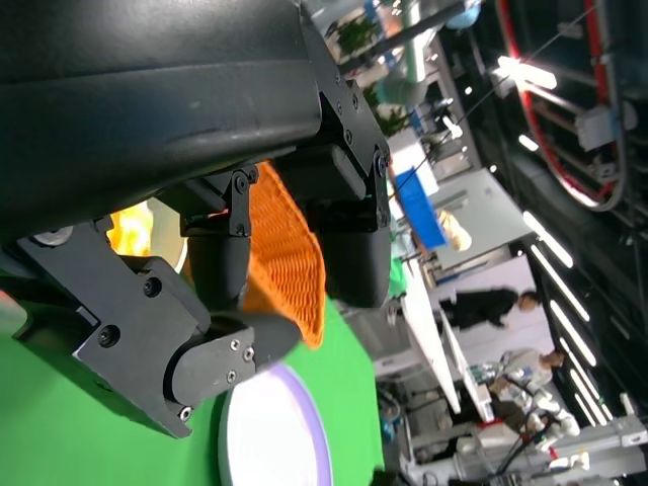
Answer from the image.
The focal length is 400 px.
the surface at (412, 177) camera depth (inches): 47.3
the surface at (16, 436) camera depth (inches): 8.6
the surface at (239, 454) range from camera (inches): 14.4
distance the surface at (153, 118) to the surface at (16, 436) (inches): 9.7
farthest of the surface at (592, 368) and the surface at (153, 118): surface at (592, 368)
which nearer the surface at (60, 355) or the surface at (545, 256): surface at (60, 355)
